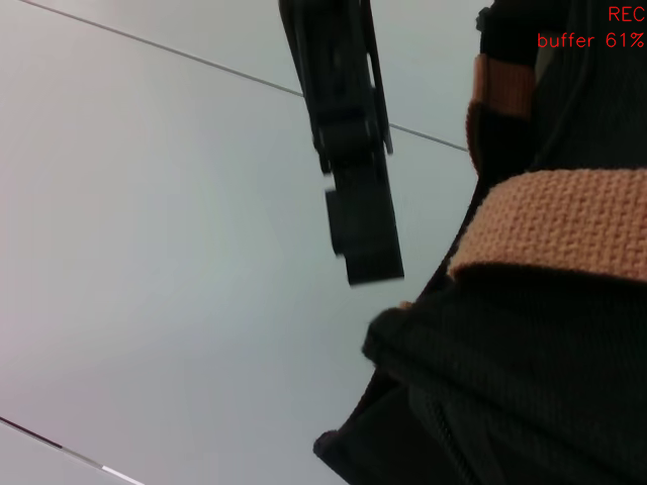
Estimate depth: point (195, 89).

Looks like 565 millimeters.

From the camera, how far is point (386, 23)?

It's about 579 millimeters away.

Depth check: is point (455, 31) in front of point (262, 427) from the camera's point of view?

Nope

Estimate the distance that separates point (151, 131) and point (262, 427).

Around 276 millimeters, point to point.

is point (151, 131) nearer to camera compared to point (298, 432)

Nope

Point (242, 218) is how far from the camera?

Point (242, 218) sits about 525 millimeters away.

